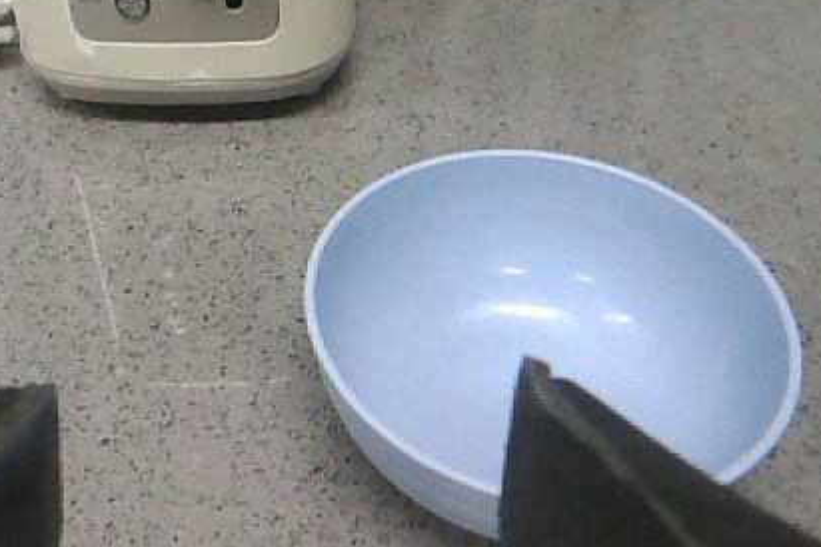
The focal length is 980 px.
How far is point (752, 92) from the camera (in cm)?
44.2
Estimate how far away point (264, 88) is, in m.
0.414
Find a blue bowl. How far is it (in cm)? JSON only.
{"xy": [472, 262], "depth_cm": 33.3}
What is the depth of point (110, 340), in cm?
34.0
